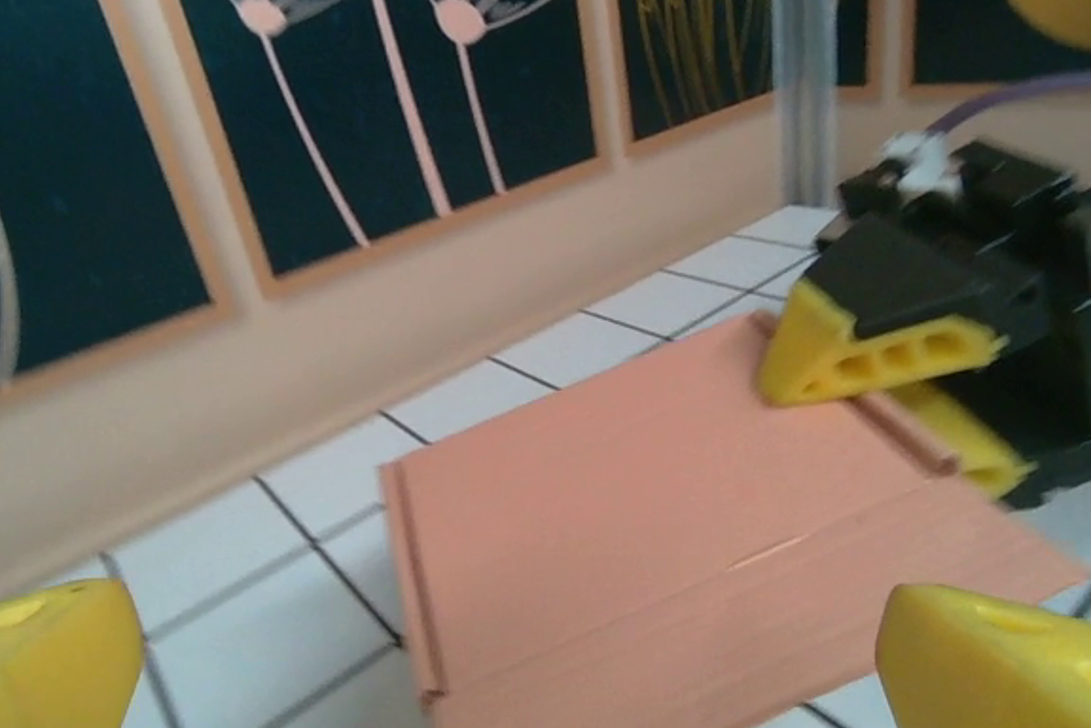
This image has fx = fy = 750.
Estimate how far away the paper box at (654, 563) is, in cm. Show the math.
Physical size: about 15.1 cm
Endpoints: (416, 670), (930, 441)
Apparent size = sqrt((930 - 416)^2 + (670 - 441)^2) = 563 px
Distance = focal length * physical size / apparent size = 750 * 15.1 / 563 = 20.1 cm
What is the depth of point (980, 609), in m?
0.082
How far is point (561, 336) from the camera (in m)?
0.610
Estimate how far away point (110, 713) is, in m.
0.089
